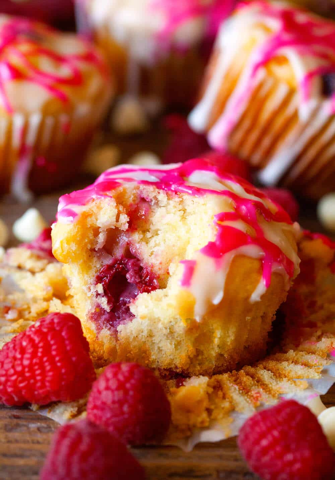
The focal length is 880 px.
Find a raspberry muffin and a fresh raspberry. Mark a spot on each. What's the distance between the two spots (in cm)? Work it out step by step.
Raspberry muffin: pixel (175, 266), depth ≈ 23.6 cm
Fresh raspberry: pixel (130, 404), depth ≈ 20.7 cm
Gap across the image ≈ 3.3 cm
Depth gap = 23.6 - 20.7 = 2.9 cm
Total distance = √(gap across the image² + depth gap²) = √(3.3² + 2.9²) = 4.4 cm
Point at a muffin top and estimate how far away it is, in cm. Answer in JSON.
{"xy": [223, 224], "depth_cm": 23.3}
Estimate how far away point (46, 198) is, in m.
0.350
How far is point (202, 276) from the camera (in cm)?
22.6
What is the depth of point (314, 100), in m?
0.319
